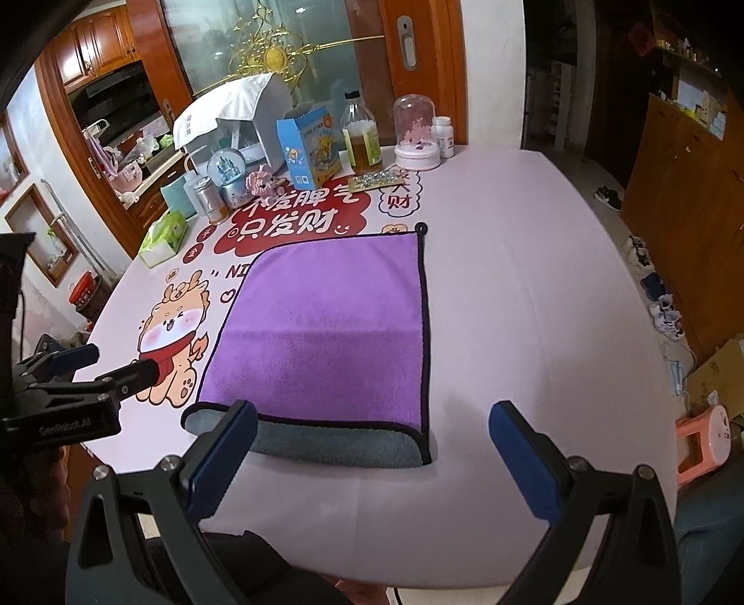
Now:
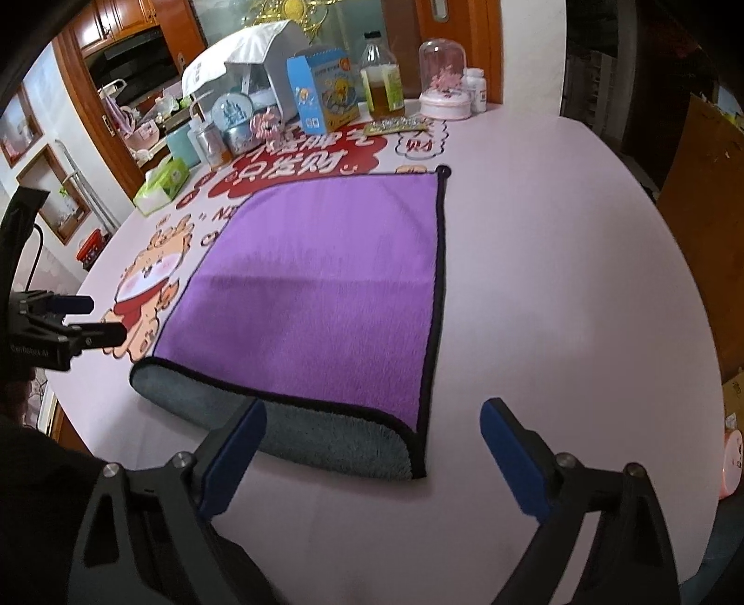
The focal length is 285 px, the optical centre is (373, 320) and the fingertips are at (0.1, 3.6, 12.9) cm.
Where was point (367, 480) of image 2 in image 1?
[393, 470]
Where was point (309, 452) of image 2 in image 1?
[350, 457]
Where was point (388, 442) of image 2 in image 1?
[404, 442]
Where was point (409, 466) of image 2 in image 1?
[420, 456]
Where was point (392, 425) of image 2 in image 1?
[405, 431]
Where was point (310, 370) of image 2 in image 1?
[340, 400]
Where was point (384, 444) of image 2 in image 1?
[402, 444]
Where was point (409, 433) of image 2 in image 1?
[417, 434]
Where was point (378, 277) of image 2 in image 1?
[381, 327]
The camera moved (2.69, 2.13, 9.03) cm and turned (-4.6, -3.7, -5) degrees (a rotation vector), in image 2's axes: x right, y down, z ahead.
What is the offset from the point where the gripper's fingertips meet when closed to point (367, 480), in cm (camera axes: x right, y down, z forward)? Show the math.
In image 1: (393, 470)
Lens distortion: too large to triangulate
Depth ≈ 16.8 cm
Right of the camera ≈ -0.4 cm
Down from the camera ≈ 10.6 cm
Offset = (right, down, depth) − fingertips = (-0.4, 10.6, 16.8) − (0.1, 3.6, 12.9) = (-0.5, 7.0, 3.9) cm
Between the fingers? no
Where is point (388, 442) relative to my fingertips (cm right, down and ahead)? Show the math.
In image 1: (404, 442)
Lens distortion: small
Corrected for the turn = (404, 442) rotated by (4.6, 3.7, 5) degrees = (412, 420)
Disparity in x = 412 − 388 = 24 px
Pixels from centre = 412 − 373 = 39 px
Depth = (focal length × move right − pixels from centre × move ahead) / disparity = (285 × 2.69 − 39 × 9.03) / 24 = (766.65 − 352.17) / 24 = 414.48 / 24 = 17.3 cm
Right of the camera ≈ 1.0 cm
Down from the camera ≈ 7.9 cm
Offset = (right, down, depth) − fingertips = (1.0, 7.9, 17.3) − (0.1, 3.6, 12.9) = (0.9, 4.3, 4.4) cm
Between the fingers? no
